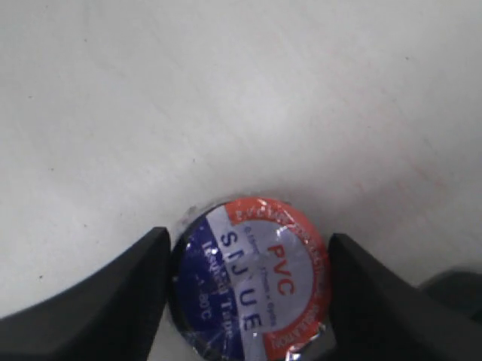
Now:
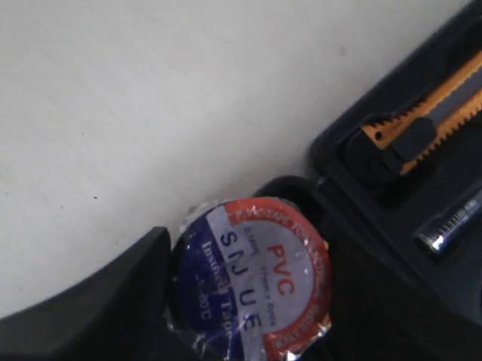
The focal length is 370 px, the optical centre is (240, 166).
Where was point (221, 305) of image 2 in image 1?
moved
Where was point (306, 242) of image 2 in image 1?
moved
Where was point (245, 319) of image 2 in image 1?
moved
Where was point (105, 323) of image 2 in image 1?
on the gripper
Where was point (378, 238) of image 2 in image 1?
out of view
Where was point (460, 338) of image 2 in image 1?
on the gripper
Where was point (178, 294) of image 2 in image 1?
on the gripper
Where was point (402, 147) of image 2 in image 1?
out of view
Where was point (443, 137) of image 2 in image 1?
out of view
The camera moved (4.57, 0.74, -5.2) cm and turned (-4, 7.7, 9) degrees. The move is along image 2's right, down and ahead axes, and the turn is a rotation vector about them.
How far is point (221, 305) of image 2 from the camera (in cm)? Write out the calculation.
Match in image 1: it moved, so can't triangulate
Depth ≈ 10.3 cm
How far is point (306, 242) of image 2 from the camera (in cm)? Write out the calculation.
Match in image 1: it moved, so can't triangulate
Depth ≈ 10.6 cm
